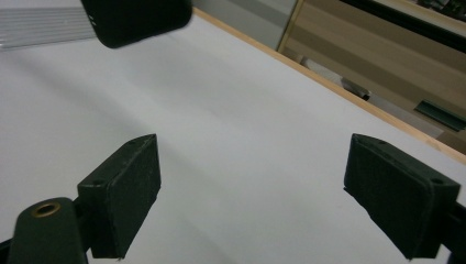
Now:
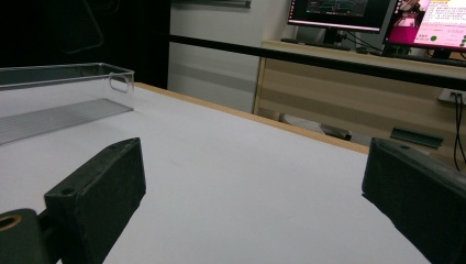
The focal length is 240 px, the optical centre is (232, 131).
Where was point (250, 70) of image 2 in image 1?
[286, 2]
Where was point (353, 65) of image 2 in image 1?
[411, 21]
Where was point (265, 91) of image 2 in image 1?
[296, 29]
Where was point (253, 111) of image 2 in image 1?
[277, 49]
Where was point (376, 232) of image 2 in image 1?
hidden
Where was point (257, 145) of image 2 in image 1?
[304, 105]
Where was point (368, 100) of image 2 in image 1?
[407, 65]
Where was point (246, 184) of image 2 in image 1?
[294, 154]
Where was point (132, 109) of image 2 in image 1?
hidden
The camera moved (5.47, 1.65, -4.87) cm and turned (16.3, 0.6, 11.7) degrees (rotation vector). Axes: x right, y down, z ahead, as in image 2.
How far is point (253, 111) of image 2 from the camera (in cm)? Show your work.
In image 1: (277, 49)
Lens distortion: small
Without the rotation = (277, 49) rotated by (-16.3, -0.6, -11.7) degrees = (262, 113)
Parallax in x = 262 − 253 = 9 px, too small to triangulate
Depth ≈ 162.3 cm
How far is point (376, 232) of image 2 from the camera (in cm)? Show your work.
In image 1: hidden, so can't triangulate
Depth ≈ 22.7 cm
